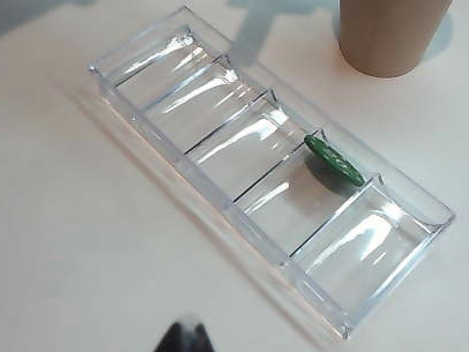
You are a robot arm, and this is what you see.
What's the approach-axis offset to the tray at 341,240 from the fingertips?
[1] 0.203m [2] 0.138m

2

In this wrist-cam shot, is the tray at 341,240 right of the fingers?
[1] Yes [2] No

1

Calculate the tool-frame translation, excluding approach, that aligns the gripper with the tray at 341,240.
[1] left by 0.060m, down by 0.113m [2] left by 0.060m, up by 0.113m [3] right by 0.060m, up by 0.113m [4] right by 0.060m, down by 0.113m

4

